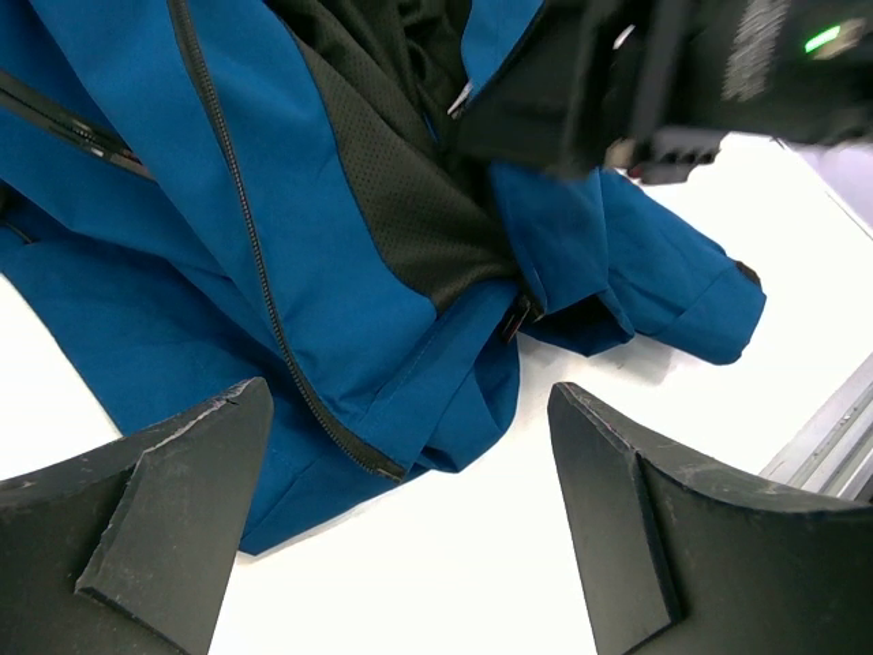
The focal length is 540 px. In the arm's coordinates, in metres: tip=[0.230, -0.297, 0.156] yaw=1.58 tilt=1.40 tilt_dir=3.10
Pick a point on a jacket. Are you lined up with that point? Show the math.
Jacket: pixel (341, 315)
Where the gripper would land if it went straight down: (359, 460)
Offset right in the image ≈ -0.013 m
Offset up in the image ≈ 0.058 m
Image right, in the arm's axes = (cos(yaw), sin(yaw)) = (cos(1.58), sin(1.58)) = (-0.009, 1.000)
Image up, in the arm's axes = (-sin(yaw), cos(yaw)) = (-1.000, -0.009)
Move = offset right × image right + offset up × image up = -0.013 × (-0.009, 1.000) + 0.058 × (-1.000, -0.009) = (-0.058, -0.014) m
New position = tip + move = (0.230, -0.297) + (-0.058, -0.014) = (0.172, -0.311) m
Distance to move = √((-0.058)² + (-0.014)²) = 0.060 m
Lined up (within 0.02 m)? 0.060 ≥ 0.02, so no
